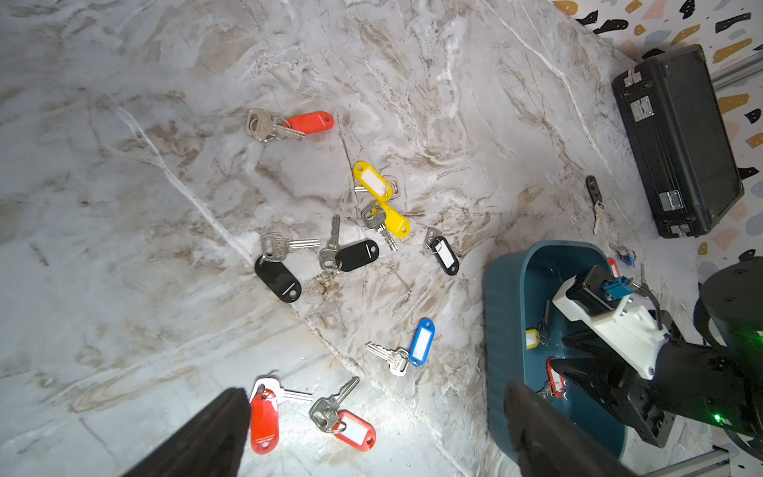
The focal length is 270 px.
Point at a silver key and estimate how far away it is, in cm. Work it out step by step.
Pixel: (276, 245)
Endpoints: (262, 247), (315, 247)
Size in the image = 315 - 262 = 53 px
Real size ≈ 4.7 cm
Depth = focal length · real size / size in the image = 270 · 4.7 / 53 = 23.9 cm
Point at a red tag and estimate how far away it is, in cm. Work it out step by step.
Pixel: (311, 123)
Endpoints: (291, 127), (333, 118)
Size in the image = √((333 - 291)² + (127 - 118)²) = 43 px
Real size ≈ 4.3 cm
Depth = focal length · real size / size in the image = 270 · 4.3 / 43 = 27.0 cm
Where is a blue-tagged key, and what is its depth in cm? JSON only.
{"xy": [425, 333], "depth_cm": 29.1}
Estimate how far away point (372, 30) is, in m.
0.306
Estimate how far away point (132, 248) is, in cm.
20.6
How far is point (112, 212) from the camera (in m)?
0.204
